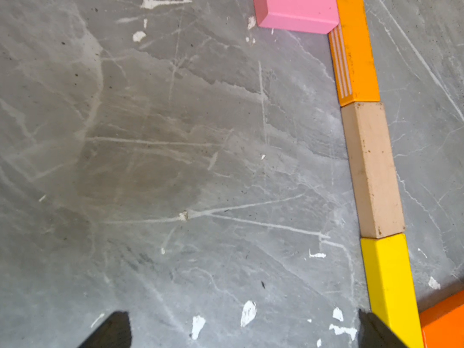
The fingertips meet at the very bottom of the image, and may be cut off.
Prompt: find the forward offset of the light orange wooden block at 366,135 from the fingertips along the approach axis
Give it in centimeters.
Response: Looks like 12.6 cm.

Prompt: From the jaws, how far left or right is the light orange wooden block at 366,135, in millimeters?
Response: About 89 mm right, I think.

